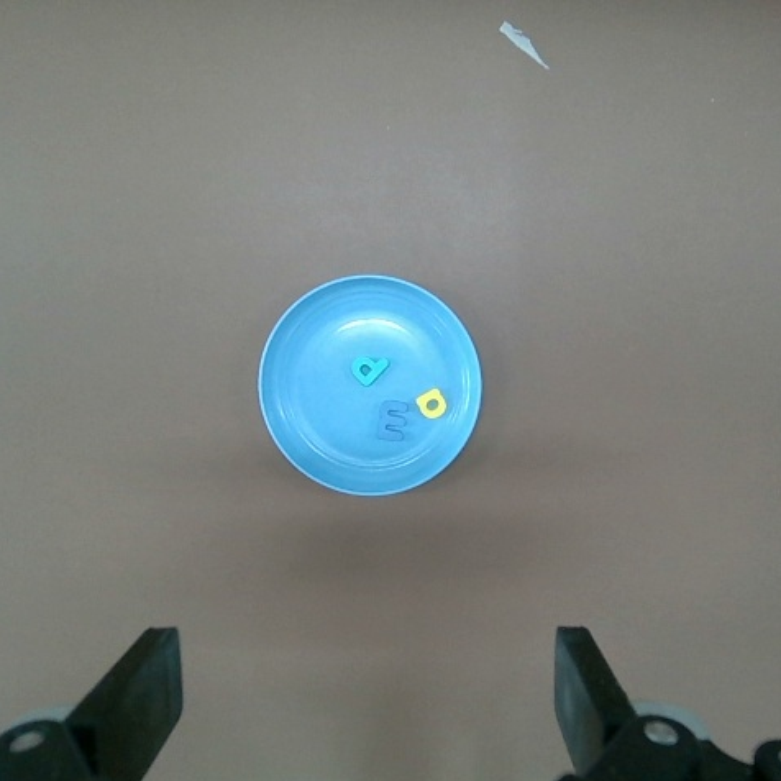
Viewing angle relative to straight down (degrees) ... 7 deg
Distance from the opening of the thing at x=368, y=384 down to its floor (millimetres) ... 20 millimetres
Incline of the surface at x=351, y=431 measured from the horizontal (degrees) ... 3 deg
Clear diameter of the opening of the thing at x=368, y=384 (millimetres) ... 186 millimetres
